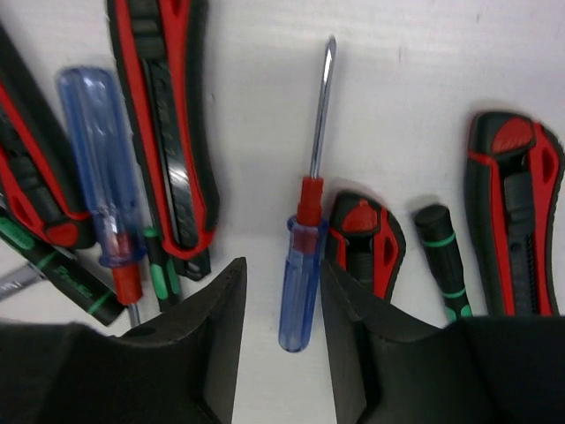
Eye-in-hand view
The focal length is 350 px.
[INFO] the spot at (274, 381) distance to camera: 225 millimetres.
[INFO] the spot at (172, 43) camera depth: 139 millimetres.
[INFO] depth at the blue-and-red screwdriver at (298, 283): 181 millimetres.
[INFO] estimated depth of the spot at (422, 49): 152 millimetres.
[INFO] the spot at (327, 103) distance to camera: 162 millimetres.
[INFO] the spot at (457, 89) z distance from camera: 158 millimetres.
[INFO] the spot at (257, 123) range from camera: 166 millimetres.
